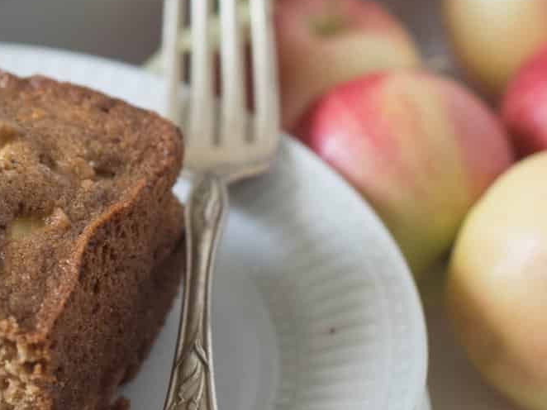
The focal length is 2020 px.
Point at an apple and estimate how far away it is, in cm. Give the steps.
Pixel: (411, 153)
Endpoints: (333, 88), (473, 203)
Apparent span = sqrt((473 - 333)**2 + (203 - 88)**2) = 181 px
Actual span ~ 4.5 cm
Depth = focal length * actual span / apparent span = 2020 * 4.5 / 181 = 50.2 cm
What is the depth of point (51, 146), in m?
0.434
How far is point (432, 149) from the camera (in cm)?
49.1
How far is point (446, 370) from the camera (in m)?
0.485
